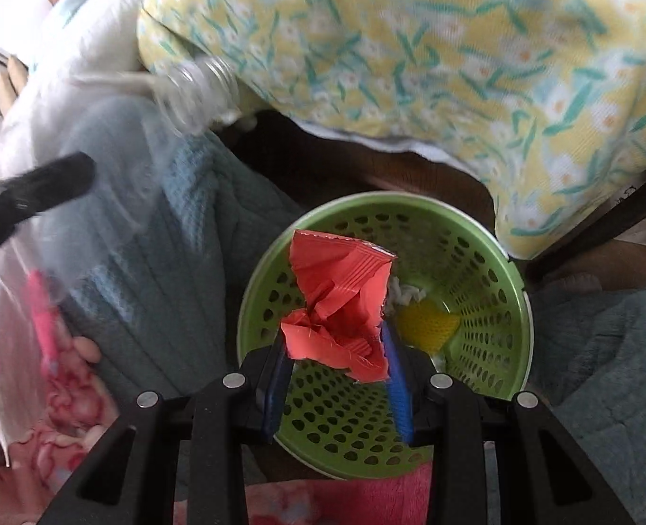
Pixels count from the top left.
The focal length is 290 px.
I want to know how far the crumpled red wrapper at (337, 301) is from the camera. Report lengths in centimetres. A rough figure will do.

11 centimetres.

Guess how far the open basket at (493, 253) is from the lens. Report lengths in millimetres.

206 millimetres.

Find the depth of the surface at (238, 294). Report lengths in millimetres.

291 millimetres.

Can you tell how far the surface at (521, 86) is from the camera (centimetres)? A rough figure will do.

10 centimetres.

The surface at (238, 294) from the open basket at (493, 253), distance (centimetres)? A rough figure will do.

24 centimetres.

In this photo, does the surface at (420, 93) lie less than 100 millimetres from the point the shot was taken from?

No.

